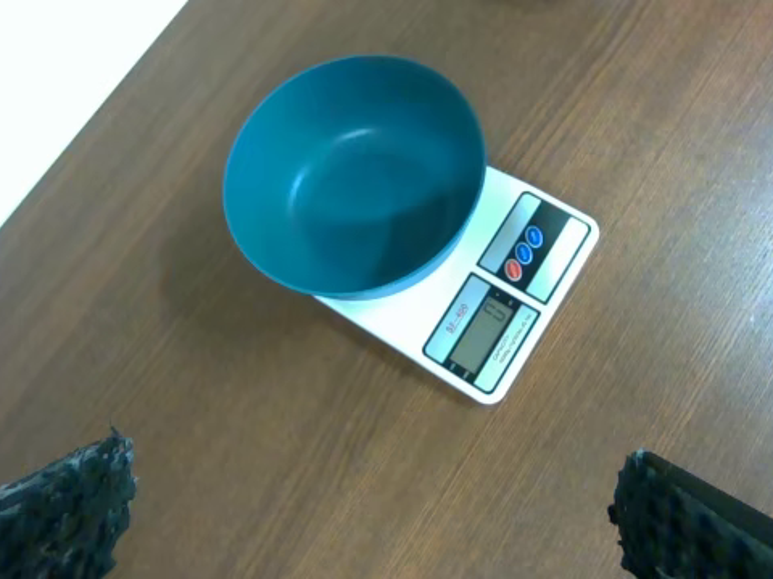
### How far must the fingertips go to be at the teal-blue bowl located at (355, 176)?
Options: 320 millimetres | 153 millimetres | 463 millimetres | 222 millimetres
320 millimetres

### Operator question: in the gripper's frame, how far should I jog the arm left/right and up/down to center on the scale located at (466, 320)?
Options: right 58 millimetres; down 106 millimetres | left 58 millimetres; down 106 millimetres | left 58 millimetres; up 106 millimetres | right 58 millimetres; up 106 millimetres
right 58 millimetres; down 106 millimetres

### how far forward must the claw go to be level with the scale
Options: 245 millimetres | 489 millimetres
245 millimetres

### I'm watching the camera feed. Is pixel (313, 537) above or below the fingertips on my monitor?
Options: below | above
below

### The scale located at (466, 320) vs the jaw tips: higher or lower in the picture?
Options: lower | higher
higher

